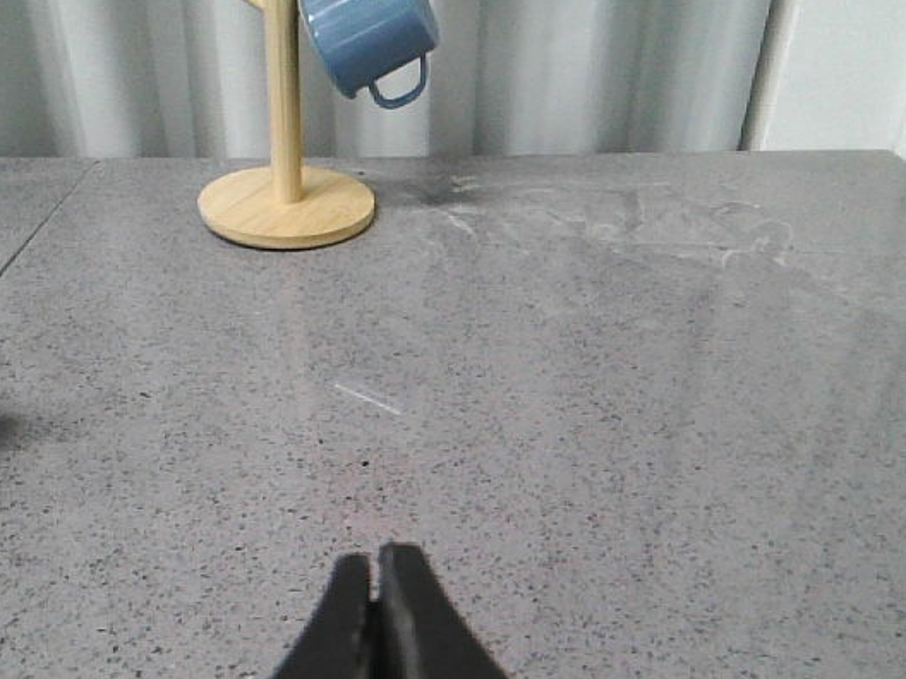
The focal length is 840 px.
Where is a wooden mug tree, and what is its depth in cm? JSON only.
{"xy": [285, 206], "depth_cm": 59.8}
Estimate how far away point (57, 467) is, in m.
0.378
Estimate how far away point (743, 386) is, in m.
0.430
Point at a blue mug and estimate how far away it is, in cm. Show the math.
Location: (366, 35)
Edge pixels: (318, 51), (428, 51)
Size in the image = 428 - 318 = 110 px
Real size ≈ 7.0 cm
Depth = focal length * real size / size in the image = 840 * 7.0 / 110 = 53.5 cm
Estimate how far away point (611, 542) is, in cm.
33.7
